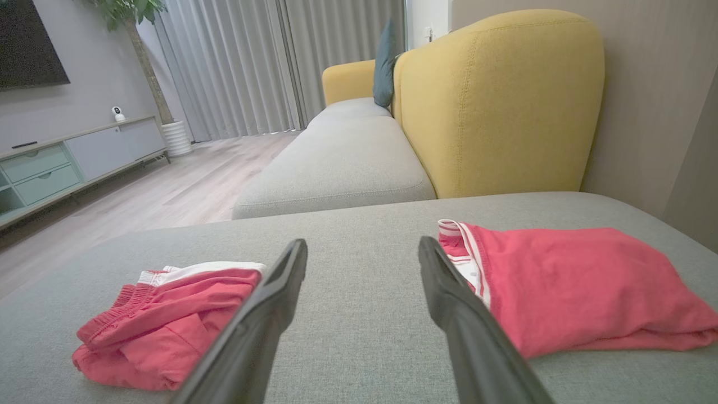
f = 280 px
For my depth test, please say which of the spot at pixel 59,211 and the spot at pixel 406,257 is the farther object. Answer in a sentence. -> Of the spot at pixel 59,211 and the spot at pixel 406,257, the one farther from the camera is the spot at pixel 59,211.
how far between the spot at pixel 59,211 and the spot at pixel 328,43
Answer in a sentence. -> As the crow flies, the spot at pixel 59,211 to the spot at pixel 328,43 is 10.3ft.
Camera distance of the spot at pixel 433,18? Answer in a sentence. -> The range from the camera to the spot at pixel 433,18 is 6.6ft.
